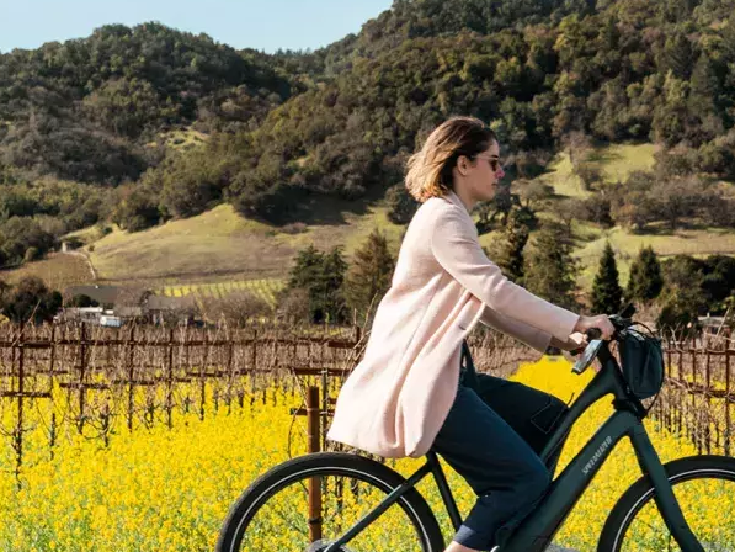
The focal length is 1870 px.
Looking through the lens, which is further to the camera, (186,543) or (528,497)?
(186,543)

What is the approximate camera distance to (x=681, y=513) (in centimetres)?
691

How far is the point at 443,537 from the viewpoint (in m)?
6.92

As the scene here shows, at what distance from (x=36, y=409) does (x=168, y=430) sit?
8.86m

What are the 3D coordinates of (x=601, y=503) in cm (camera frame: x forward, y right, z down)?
(1349, 170, 165)

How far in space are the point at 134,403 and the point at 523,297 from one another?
86.8 ft

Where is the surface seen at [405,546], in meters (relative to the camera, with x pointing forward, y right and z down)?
(6.95, 0.15, 1.00)

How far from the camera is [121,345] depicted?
46.2 meters

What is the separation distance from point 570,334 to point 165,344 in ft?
107

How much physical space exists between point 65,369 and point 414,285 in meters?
34.6

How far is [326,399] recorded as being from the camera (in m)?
30.6

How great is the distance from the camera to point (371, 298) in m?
76.0

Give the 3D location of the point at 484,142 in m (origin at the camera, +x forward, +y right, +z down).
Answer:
(6.87, 0.43, -0.49)

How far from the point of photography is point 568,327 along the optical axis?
6538 mm

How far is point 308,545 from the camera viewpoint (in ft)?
23.0

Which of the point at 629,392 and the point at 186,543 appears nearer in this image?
the point at 629,392

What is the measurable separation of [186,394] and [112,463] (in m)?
18.6

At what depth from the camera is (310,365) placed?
1390 inches

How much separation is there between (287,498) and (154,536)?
14.4 ft

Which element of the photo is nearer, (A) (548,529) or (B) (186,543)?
(A) (548,529)

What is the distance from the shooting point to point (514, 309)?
21.4ft
